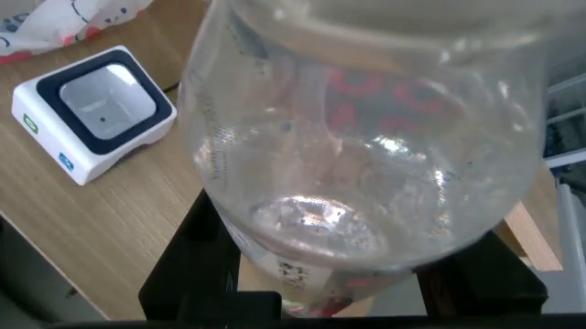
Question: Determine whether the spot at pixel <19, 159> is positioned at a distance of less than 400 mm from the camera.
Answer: Yes

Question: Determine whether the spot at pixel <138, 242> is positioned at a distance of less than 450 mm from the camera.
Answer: Yes

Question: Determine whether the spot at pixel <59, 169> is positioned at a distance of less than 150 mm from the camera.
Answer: No

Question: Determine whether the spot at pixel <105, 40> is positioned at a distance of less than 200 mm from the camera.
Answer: No

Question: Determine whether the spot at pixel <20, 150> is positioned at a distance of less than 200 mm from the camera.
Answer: No

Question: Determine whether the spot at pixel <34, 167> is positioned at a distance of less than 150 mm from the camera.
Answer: No

